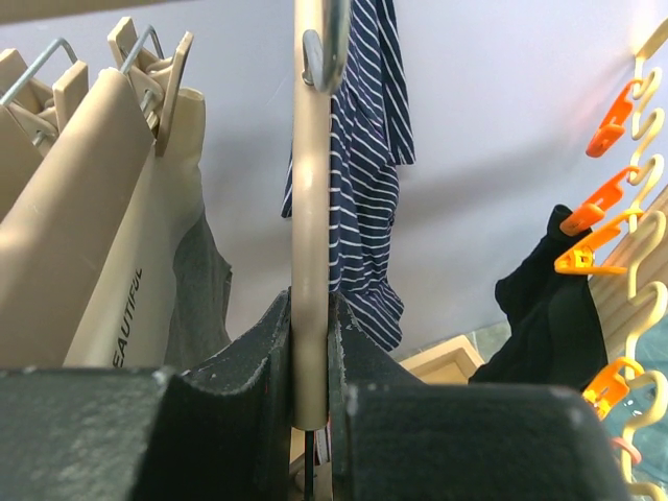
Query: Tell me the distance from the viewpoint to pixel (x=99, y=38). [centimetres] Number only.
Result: 21.1
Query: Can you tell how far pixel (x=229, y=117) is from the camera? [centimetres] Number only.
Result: 27.3
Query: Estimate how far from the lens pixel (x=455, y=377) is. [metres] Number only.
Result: 0.574
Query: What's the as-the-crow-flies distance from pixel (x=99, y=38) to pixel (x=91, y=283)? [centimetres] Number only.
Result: 16.3
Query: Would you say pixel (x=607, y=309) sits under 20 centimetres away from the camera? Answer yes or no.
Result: no
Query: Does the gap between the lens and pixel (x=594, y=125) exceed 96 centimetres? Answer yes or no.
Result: no
